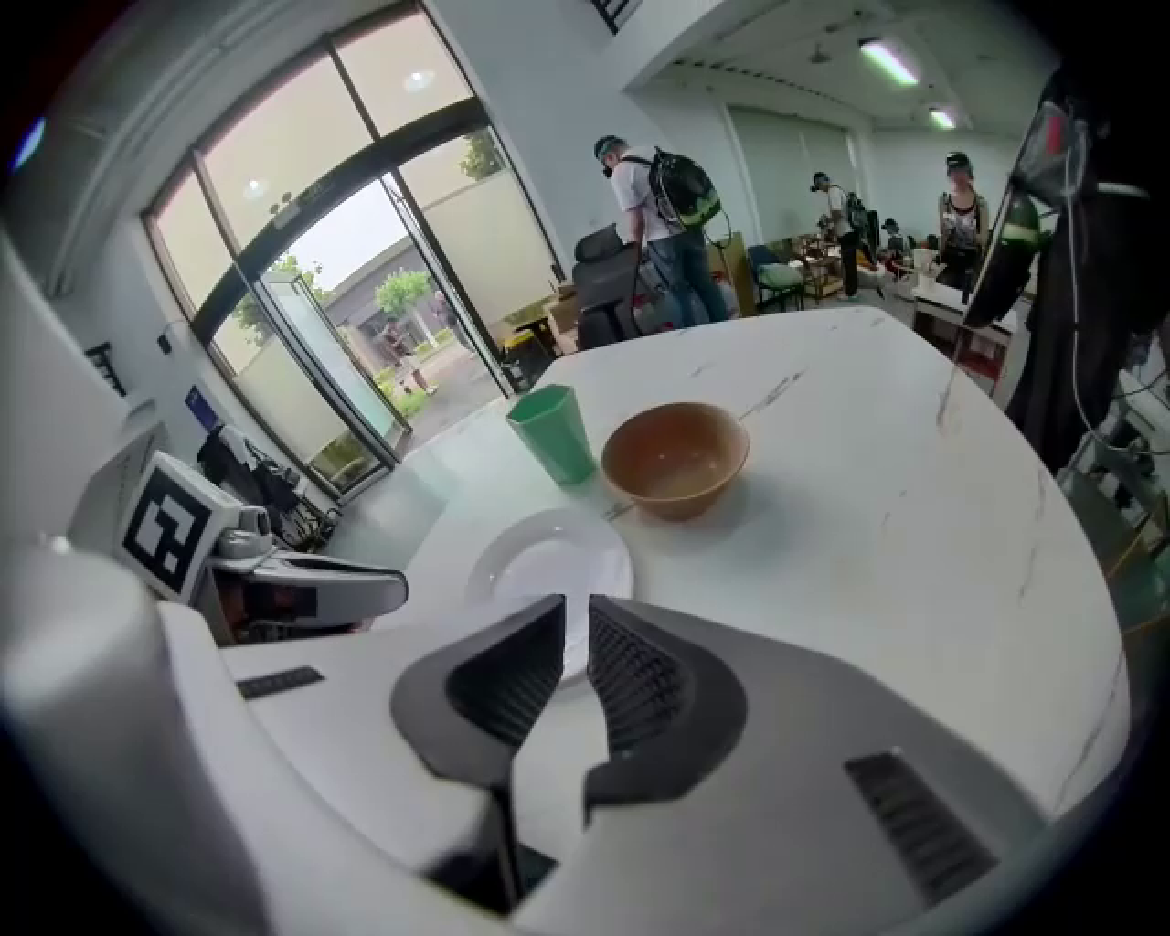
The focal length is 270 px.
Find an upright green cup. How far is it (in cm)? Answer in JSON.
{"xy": [551, 436], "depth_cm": 25.0}
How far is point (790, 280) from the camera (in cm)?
213.2
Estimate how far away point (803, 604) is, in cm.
13.4
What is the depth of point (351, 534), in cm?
207.8
